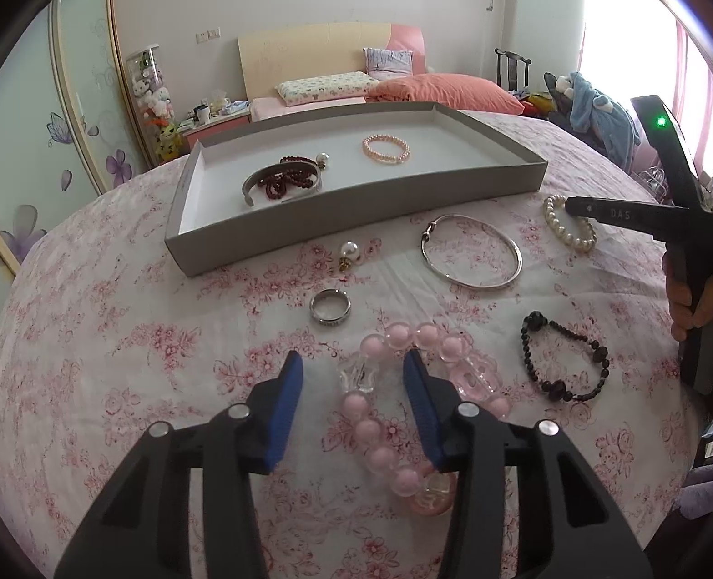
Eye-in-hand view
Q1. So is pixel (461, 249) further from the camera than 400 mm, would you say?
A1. no

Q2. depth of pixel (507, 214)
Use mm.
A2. 206 mm

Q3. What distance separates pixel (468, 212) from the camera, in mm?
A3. 205 mm

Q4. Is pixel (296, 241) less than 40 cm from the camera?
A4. yes

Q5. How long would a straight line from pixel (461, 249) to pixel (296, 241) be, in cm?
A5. 11.0 cm

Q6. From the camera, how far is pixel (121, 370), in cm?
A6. 12.2 cm

